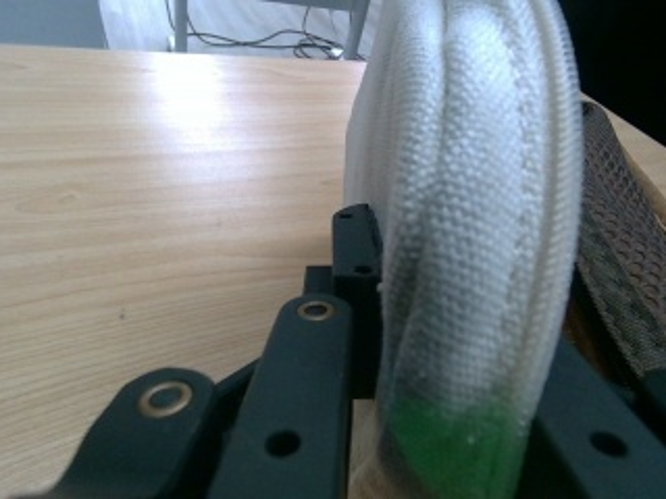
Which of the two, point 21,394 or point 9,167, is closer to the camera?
point 21,394

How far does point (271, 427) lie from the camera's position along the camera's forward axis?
55mm

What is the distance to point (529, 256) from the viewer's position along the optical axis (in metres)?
0.062

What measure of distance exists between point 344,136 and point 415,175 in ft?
1.072

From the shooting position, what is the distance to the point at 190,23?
6.557 feet

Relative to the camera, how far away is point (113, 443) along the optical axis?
0.181ft

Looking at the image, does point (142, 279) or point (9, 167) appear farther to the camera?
point (9, 167)

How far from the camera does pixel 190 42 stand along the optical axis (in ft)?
6.429

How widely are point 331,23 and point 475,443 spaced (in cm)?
253.0

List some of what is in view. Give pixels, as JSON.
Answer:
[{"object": "brown pouch", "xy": [654, 238]}]

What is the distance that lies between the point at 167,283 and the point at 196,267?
18mm

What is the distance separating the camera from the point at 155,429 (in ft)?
0.187

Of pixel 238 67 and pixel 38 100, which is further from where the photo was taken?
pixel 238 67

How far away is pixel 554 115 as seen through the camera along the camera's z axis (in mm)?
65

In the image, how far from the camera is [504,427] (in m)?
0.060

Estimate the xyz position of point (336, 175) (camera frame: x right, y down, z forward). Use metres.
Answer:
(0.003, -0.055, 0.336)

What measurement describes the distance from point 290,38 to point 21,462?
7.631 feet

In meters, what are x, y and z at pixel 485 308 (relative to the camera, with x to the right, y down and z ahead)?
(0.021, 0.008, 0.062)
